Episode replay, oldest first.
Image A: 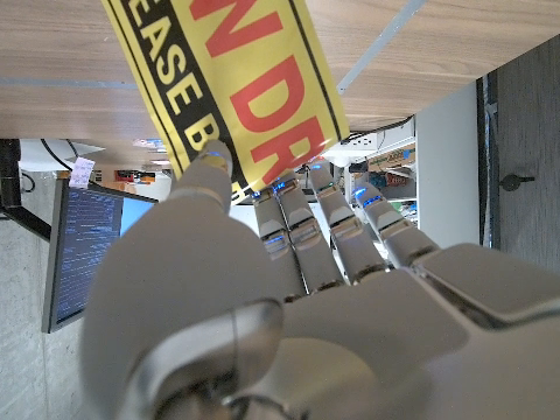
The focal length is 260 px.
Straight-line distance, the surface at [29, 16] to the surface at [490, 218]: 2.2 m.
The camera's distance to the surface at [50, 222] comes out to 1.5 m.
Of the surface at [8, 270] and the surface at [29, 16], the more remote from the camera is the surface at [8, 270].
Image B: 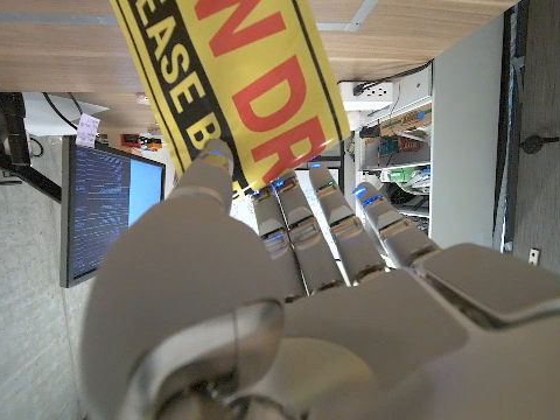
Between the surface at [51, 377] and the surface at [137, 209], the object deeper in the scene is the surface at [51, 377].
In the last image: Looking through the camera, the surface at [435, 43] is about 0.5 m away.
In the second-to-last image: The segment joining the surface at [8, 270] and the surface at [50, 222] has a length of 0.3 m.
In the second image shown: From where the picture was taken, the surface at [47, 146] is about 1.4 m away.
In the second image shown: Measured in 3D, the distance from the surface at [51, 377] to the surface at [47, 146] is 1.1 m.
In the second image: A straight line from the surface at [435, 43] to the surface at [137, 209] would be 1.0 m long.
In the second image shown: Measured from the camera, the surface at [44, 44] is 0.4 m away.
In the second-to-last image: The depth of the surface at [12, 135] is 0.6 m.
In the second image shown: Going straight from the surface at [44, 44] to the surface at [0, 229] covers 1.2 m.
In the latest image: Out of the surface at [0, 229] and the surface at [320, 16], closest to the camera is the surface at [320, 16].
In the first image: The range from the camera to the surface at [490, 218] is 1.7 m.
